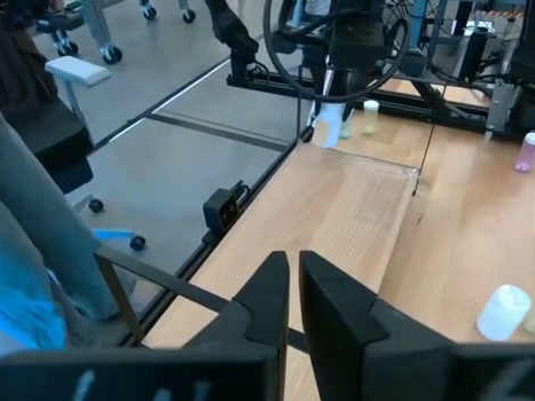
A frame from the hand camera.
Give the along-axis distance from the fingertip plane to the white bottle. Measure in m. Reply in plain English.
About 0.211 m.
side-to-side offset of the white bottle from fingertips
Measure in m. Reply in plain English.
0.229 m right to line up with the white bottle.
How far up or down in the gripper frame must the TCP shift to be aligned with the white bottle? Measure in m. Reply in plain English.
Jog 0.175 m down.
